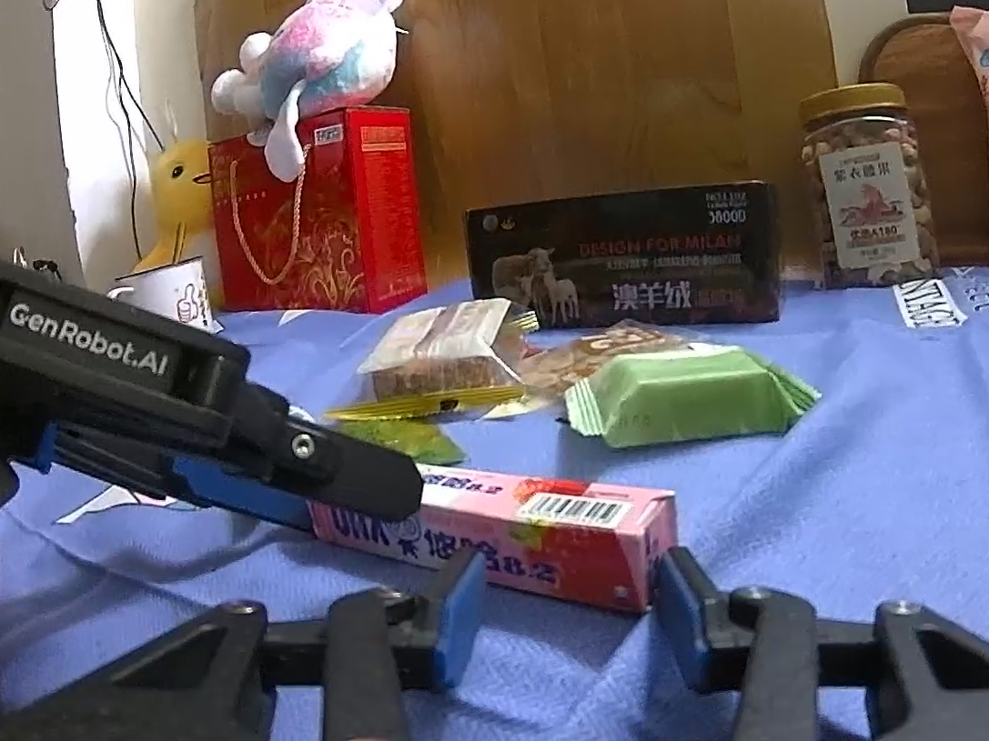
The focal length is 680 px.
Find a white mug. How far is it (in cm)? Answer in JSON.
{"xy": [174, 293], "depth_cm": 52.9}
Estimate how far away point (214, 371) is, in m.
0.109
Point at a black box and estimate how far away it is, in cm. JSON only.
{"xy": [659, 255], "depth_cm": 40.7}
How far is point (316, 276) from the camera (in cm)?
61.6
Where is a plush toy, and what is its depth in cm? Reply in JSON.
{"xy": [330, 55], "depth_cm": 52.9}
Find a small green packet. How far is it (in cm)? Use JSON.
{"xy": [704, 391], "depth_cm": 23.9}
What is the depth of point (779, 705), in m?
0.064
